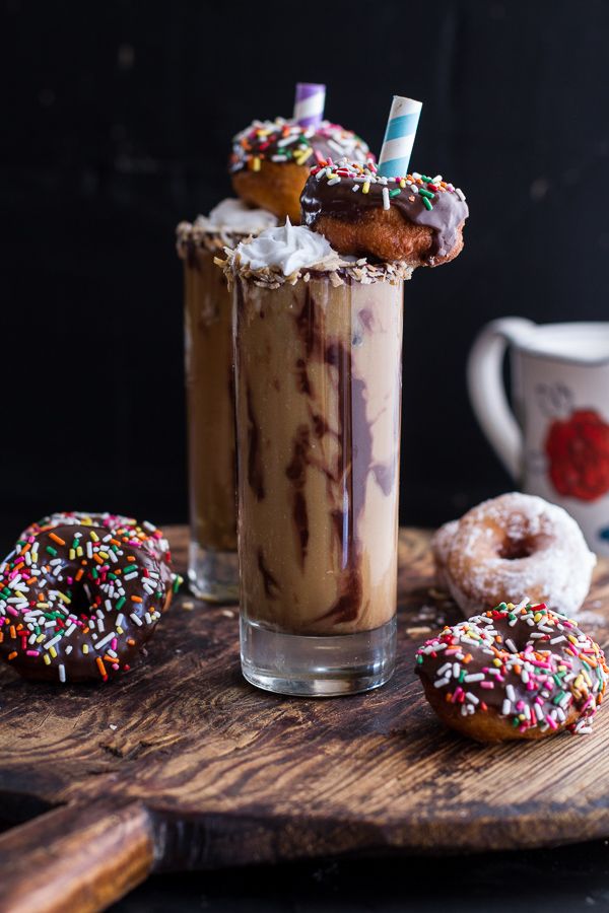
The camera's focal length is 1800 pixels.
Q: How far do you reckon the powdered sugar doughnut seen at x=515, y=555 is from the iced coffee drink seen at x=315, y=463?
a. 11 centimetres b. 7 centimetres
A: a
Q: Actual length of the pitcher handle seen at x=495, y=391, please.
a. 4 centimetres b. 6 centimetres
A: b
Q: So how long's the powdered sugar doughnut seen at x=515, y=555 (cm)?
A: 5 centimetres
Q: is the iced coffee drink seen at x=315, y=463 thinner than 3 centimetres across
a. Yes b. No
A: b
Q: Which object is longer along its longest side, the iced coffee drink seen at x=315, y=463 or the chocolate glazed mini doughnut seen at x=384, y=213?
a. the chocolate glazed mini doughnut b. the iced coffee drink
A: b
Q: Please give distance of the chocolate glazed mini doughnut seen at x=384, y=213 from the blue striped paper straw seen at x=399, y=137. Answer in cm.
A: 3 centimetres
